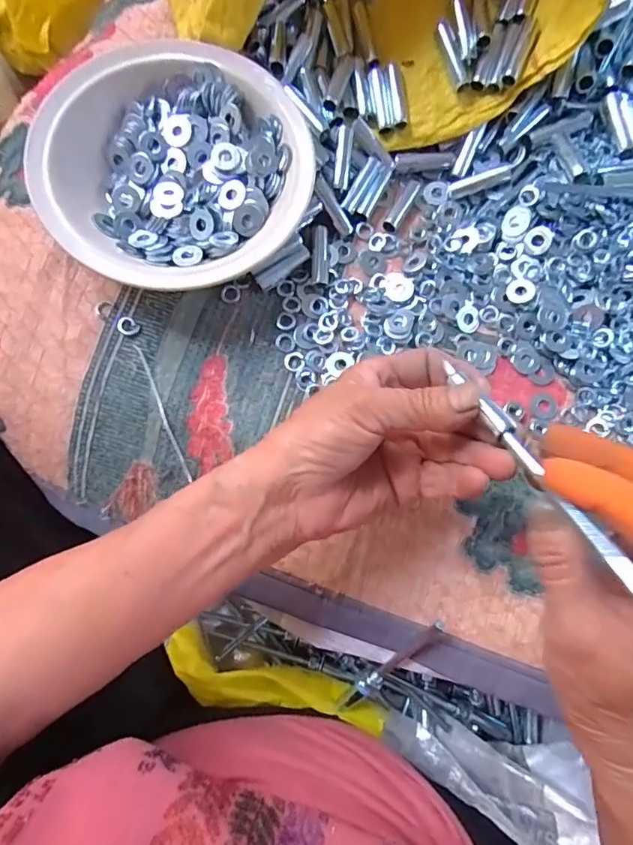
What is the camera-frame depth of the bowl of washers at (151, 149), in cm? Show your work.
Edges: (23, 164), (315, 164)
True span across the line of sight ≈ 19.2 cm
Span in pixels = 315 - 23 = 292 px
Focal length ≈ 500 px
Depth = focal length * true span / span in pixels = 500 * 19.2 / 292 = 32.9 cm
